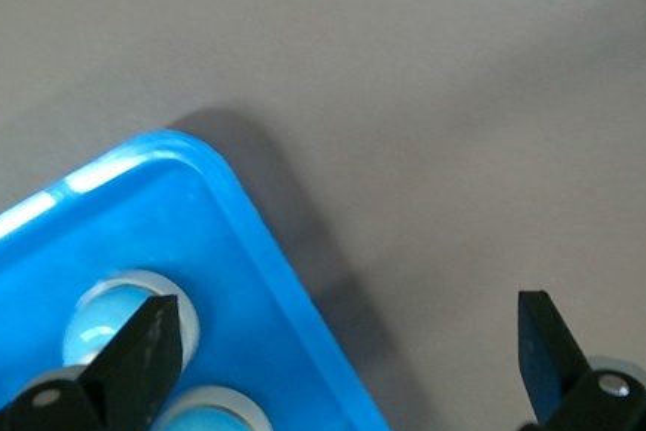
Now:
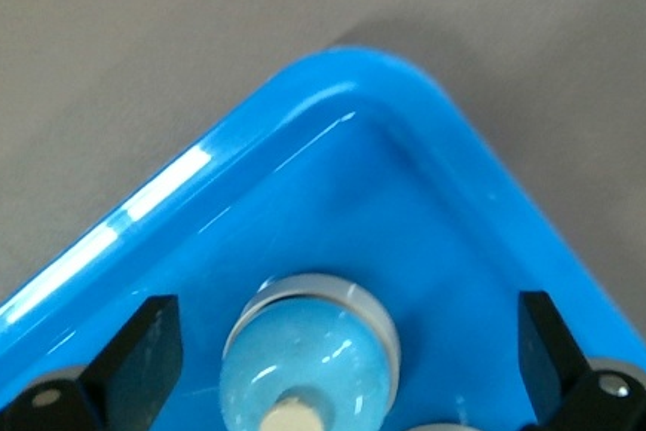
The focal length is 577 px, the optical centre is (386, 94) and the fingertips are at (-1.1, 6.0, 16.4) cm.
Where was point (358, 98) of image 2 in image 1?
[182, 163]
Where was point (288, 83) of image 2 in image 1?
[136, 148]
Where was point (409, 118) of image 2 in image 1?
[211, 183]
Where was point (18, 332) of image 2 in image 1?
out of view
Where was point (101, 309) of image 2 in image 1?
out of view
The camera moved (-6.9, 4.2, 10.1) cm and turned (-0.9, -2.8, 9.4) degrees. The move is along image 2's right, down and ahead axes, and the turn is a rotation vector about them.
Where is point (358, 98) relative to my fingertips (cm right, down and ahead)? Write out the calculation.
Match in image 1: (182, 163)
Lens distortion: small
Corrected for the turn = (182, 163) rotated by (0.9, 2.8, -9.4) degrees = (226, 182)
Shift in x = 226 - 358 = -132 px
Pixels from centre = 226 - 386 = -160 px
Depth = (focal length × move right - pixels from centre × move ahead) / shift = (577 × (-6.9) - (-160) × 10.1) / (-132) = (-3981.3 - (-1616)) / (-132) = -2365.3 / (-132) = 17.9 cm
Right of the camera = (x - centre x) × depth / focal length = (358 - 386) × 17.9 / 577 = -0.9 cm
Down from the camera = (y - centre y) × depth / focal length = (98 - 94) × 17.9 / 577 = 0.1 cm
From the fingertips = (right, down, depth) - fingertips = (-0.9, 0.1, 17.9) - (-1.1, 6.0, 16.4) = (0.2, -5.9, 1.5) cm
Between the fingers? no
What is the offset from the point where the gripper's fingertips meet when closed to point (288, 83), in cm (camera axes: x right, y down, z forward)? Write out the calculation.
Match in image 1: (136, 148)
Lens distortion: small
Corrected for the turn = (136, 148) rotated by (0.9, 2.8, -9.4) degrees = (180, 175)
Shift in x = 180 - 288 = -108 px
Pixels from centre = 180 - 386 = -206 px
Depth = (focal length × move right - pixels from centre × move ahead) / shift = (577 × (-6.9) - (-206) × 10.1) / (-108) = (-3981.3 - (-2080.6)) / (-108) = -1900.7 / (-108) = 17.6 cm
Right of the camera = (x - centre x) × depth / focal length = (288 - 386) × 17.6 / 577 = -3.0 cm
Down from the camera = (y - centre y) × depth / focal length = (83 - 94) × 17.6 / 577 = -0.3 cm
From the fingertips = (right, down, depth) - fingertips = (-3.0, -0.3, 17.6) - (-1.1, 6.0, 16.4) = (-1.9, -6.3, 1.2) cm
Between the fingers? no
